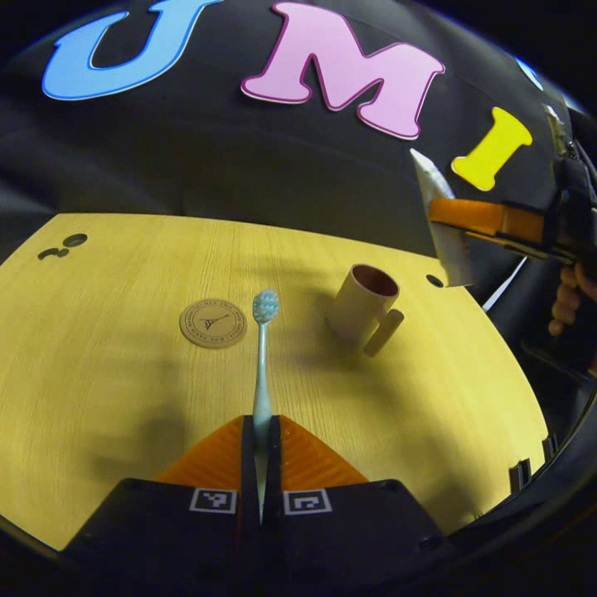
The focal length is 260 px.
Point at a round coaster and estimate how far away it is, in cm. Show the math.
Location: (211, 317)
Endpoints: (180, 323), (246, 323)
Apparent size = 246 - 180 = 66 px
Physical size ~ 9.0 cm
Depth = focal length * physical size / apparent size = 260 * 9.0 / 66 = 35.5 cm
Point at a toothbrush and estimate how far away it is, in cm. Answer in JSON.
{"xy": [267, 301], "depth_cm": 15.7}
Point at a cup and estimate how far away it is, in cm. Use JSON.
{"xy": [359, 313], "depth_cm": 33.1}
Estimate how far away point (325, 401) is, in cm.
28.5
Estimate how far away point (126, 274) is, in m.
0.39
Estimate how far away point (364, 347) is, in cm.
36.2
